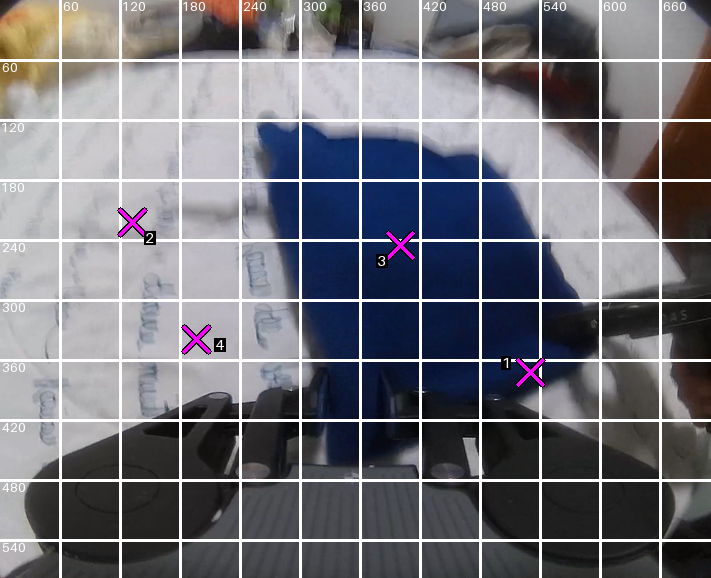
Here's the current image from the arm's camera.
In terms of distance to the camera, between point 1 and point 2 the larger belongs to point 2.
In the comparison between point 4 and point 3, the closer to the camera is point 4.
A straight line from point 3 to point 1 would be 4.2 inches long.
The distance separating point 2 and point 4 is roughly 4.4 inches.
